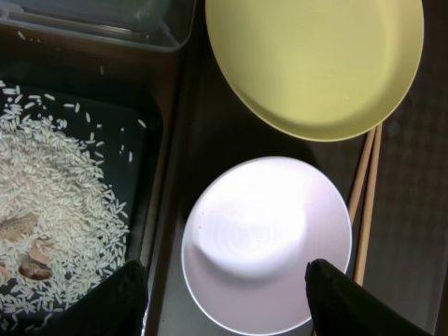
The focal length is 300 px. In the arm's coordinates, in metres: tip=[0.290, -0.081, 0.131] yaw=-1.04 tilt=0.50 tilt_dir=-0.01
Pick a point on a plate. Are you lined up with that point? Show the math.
Plate: pixel (269, 223)
Going straight down, the gripper lands at: (173, 207)
Offset right in the image ≈ 0.076 m
Offset up in the image ≈ -0.015 m
Image right, in the arm's axes = (cos(yaw), sin(yaw)) = (cos(-1.04), sin(-1.04)) = (0.506, -0.862)
Image up, in the arm's axes = (-sin(yaw), cos(yaw)) = (0.862, 0.506)
Move = offset right * image right + offset up * image up = 0.076 * (0.506, -0.862) + (-0.015) * (0.862, 0.506) = (0.026, -0.073) m
Target = tip + move = (0.290, -0.081) + (0.026, -0.073) = (0.316, -0.154) m
Length of the move = sqrt(0.026^2 + (-0.073)^2) = 0.077 m
Lined up (within 0.02 m)? 0.077 >= 0.02, so no
